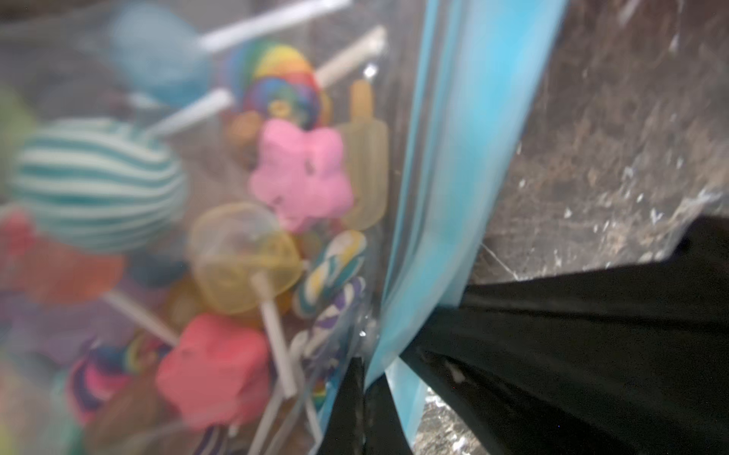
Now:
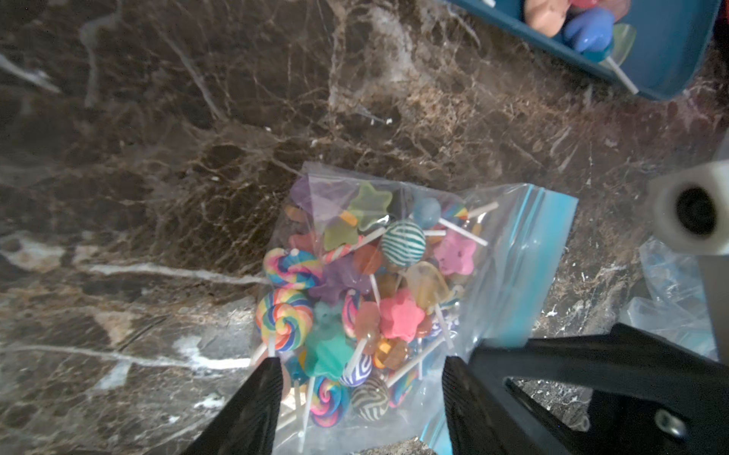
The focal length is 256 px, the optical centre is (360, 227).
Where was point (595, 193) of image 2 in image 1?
[683, 67]
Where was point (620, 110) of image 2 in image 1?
out of view
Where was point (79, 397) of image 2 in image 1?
out of view
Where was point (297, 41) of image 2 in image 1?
out of view
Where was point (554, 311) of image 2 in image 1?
hidden
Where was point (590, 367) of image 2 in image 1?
moved
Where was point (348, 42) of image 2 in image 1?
out of view
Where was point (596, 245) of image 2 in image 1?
[678, 162]
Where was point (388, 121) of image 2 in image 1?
out of view
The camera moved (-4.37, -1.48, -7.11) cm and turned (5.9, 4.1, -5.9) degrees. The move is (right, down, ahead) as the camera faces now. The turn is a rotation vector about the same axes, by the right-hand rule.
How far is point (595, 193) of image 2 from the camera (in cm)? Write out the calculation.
Match in image 1: (683, 67)
Lens distortion: small, but non-square pixels can throw off triangulation
Depth by eye ≈ 20.2 cm
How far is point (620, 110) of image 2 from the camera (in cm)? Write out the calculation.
Match in image 1: out of view, so can't triangulate
Depth by eye ≈ 19.1 cm
